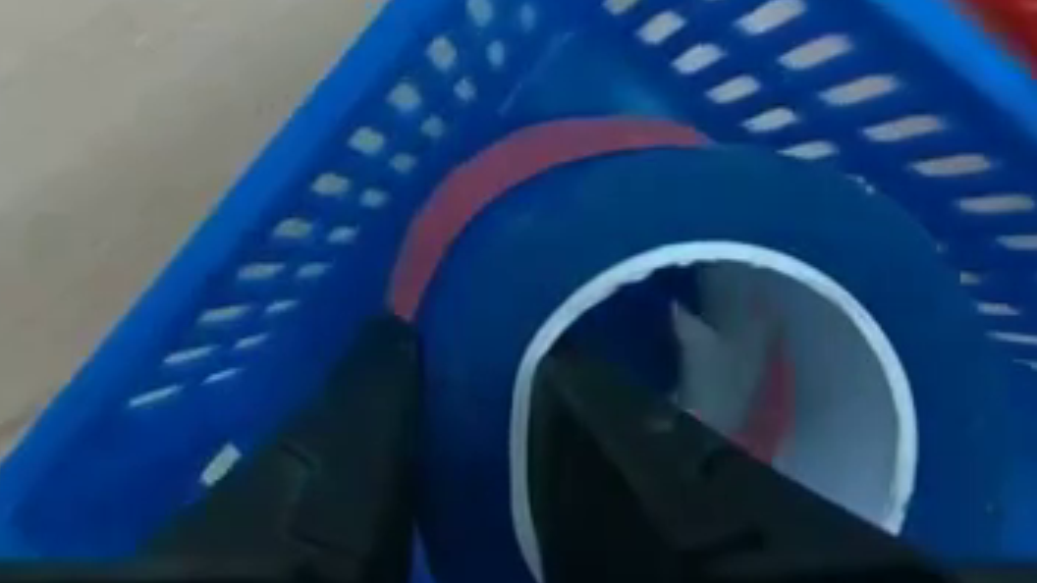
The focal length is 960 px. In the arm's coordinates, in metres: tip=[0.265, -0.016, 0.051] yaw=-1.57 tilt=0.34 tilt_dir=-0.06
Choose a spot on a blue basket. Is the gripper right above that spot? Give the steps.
Blue basket: pixel (310, 292)
Going straight down, the gripper lands at: (467, 361)
Offset right in the picture: about -0.021 m
Offset up in the picture: about 0.002 m
Picture right, in the arm's axes = (cos(yaw), sin(yaw)) = (cos(-1.57), sin(-1.57)) = (0.001, -1.000)
Picture up, in the arm's axes = (-sin(yaw), cos(yaw)) = (1.000, 0.001)
Move = offset right * picture right + offset up * picture up = -0.021 * (0.001, -1.000) + 0.002 * (1.000, 0.001) = (0.002, 0.021) m
New position = tip + move = (0.265, -0.016) + (0.002, 0.021) = (0.267, 0.005) m
Distance to move = sqrt(0.002^2 + 0.021^2) = 0.021 m
Lined up (within 0.02 m)? 0.021 >= 0.02, so no
